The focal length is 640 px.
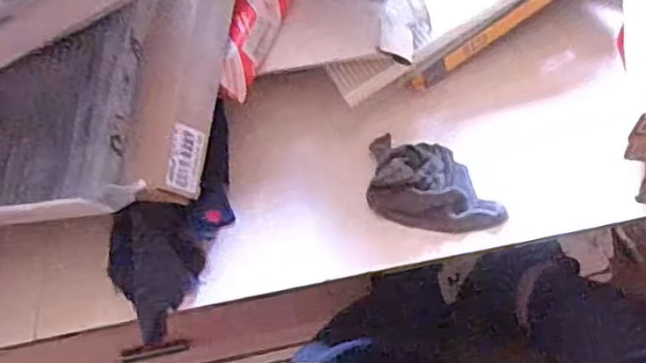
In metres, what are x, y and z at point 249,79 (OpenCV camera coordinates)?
(-0.064, -0.093, 0.606)

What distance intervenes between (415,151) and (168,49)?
0.225 meters

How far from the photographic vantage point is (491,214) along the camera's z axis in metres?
0.551

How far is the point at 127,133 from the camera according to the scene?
0.540 meters

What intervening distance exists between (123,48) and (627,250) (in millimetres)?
787

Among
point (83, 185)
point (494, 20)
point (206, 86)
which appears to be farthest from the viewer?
point (494, 20)

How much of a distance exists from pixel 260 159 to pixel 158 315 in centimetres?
16.2

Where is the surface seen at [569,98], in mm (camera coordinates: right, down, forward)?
(257, -87, 644)

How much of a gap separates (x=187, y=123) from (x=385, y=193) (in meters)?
0.175

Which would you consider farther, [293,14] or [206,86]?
[293,14]

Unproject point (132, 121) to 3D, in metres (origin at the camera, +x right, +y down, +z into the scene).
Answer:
(-0.147, -0.047, 0.544)

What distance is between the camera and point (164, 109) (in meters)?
0.548

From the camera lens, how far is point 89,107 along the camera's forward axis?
0.542 m

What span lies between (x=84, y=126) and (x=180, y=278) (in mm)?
144

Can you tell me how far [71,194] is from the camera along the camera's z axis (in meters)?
0.518

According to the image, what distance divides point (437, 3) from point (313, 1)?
12.0cm

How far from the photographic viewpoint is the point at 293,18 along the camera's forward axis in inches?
24.75

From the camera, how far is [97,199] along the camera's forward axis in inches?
19.94

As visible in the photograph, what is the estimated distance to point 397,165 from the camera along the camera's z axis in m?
0.568

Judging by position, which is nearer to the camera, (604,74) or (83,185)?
(83,185)

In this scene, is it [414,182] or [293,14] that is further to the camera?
[293,14]

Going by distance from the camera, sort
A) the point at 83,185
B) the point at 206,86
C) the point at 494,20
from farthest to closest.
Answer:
1. the point at 494,20
2. the point at 206,86
3. the point at 83,185

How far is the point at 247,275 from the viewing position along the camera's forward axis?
0.591 m
